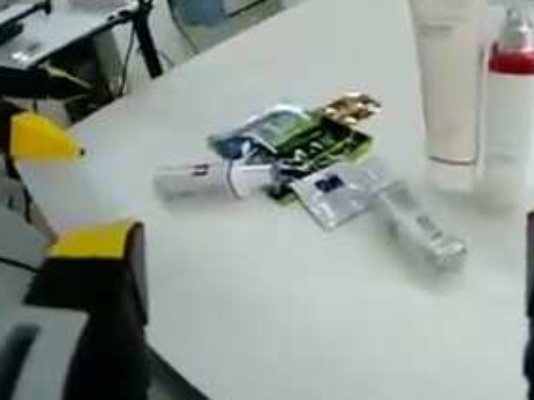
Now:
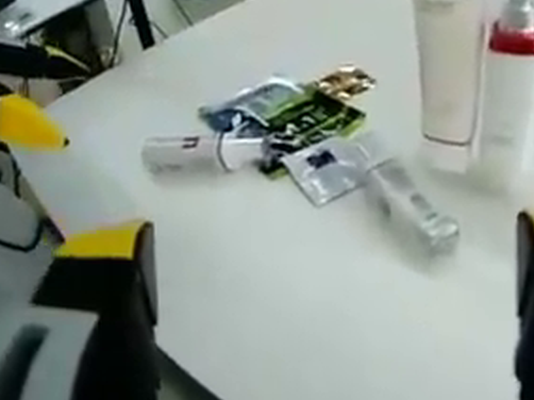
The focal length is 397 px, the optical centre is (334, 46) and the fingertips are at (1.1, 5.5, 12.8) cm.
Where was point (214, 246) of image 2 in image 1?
[225, 270]
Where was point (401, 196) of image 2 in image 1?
[408, 218]
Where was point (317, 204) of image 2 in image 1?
[327, 228]
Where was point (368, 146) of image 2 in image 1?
[375, 169]
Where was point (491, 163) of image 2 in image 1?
[495, 181]
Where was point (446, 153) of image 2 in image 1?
[451, 173]
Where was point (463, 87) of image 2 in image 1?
[465, 109]
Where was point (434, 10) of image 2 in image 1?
[434, 34]
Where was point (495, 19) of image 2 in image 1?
[493, 41]
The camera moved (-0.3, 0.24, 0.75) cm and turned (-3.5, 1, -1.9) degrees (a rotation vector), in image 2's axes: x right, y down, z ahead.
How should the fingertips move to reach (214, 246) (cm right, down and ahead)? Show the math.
Match in image 1: (225, 270)
Lens distortion: too large to triangulate
Depth ≈ 26.0 cm
Right of the camera ≈ -9.0 cm
Down from the camera ≈ 14.9 cm
Offset = (right, down, depth) − fingertips = (-9.0, 14.9, 26.0) − (1.1, 5.5, 12.8) = (-10.1, 9.4, 13.2) cm
If I closed now, would that point be between the fingertips? no
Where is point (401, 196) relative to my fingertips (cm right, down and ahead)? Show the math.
Match in image 1: (408, 218)
Lens distortion: too large to triangulate
Depth ≈ 25.1 cm
Right of the camera ≈ 4.5 cm
Down from the camera ≈ 10.1 cm
Offset = (right, down, depth) − fingertips = (4.5, 10.1, 25.1) − (1.1, 5.5, 12.8) = (3.4, 4.6, 12.3) cm
If I closed now, would that point be between the fingertips? no
